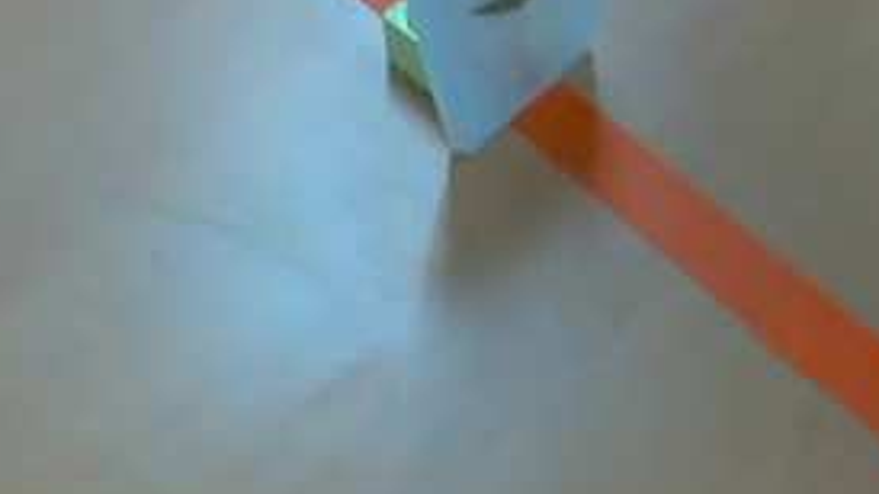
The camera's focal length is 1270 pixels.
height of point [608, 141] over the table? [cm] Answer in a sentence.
Relative to the table, the height of point [608, 141] is 0.0cm.

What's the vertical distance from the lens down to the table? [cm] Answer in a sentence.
The lens's height over the table is 28.1cm.

